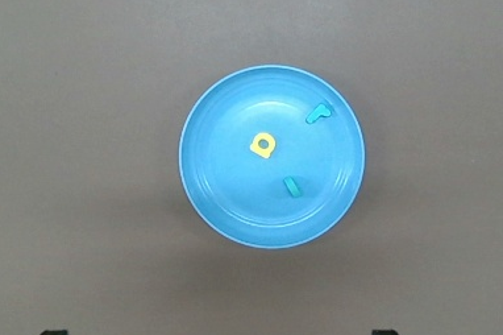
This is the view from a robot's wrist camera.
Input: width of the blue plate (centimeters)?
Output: 19.6 centimeters.
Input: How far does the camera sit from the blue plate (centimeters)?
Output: 55.7 centimeters.
